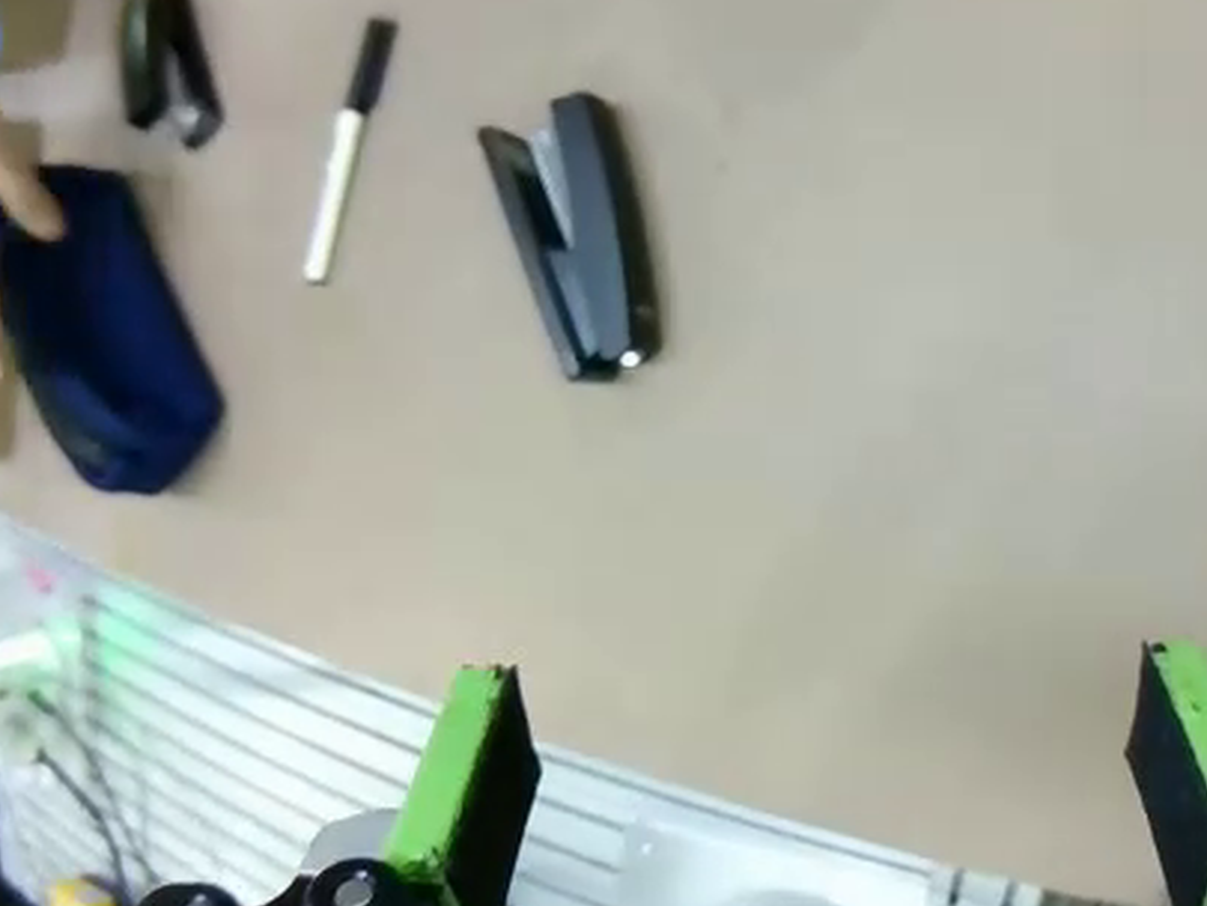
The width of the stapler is 5.3 centimetres.
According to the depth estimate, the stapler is 43.3 centimetres from the camera.
